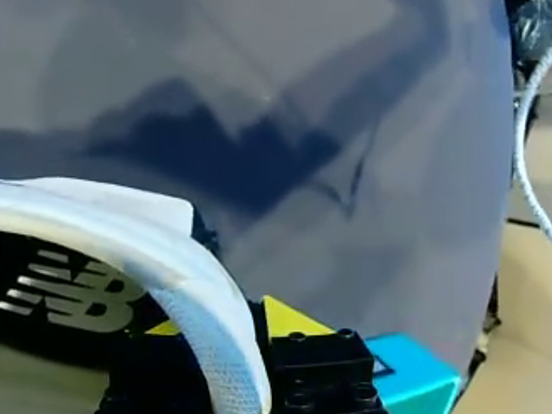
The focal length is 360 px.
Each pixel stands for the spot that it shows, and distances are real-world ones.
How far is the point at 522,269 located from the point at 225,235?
5.332 ft

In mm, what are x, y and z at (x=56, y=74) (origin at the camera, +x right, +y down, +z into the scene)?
(-236, -138, 309)

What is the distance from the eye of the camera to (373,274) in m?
0.475

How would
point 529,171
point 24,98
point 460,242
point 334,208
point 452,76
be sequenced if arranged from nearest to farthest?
point 24,98
point 334,208
point 452,76
point 460,242
point 529,171

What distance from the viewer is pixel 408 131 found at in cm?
46.1

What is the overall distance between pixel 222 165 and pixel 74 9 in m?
0.249

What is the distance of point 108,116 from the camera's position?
0.337 meters

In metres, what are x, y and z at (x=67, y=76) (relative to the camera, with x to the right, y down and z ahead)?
(-0.222, -0.136, 0.314)

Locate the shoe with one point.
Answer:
[52,218]

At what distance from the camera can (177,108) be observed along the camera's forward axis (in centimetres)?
36.0

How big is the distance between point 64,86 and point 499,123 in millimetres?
664

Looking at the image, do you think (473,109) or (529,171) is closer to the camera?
(473,109)

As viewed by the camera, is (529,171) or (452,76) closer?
(452,76)

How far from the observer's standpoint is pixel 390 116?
448 millimetres

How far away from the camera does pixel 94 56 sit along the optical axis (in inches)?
12.60

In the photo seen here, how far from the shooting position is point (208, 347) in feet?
0.263

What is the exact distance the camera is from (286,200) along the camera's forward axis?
0.416 meters

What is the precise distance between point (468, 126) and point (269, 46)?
34.9cm
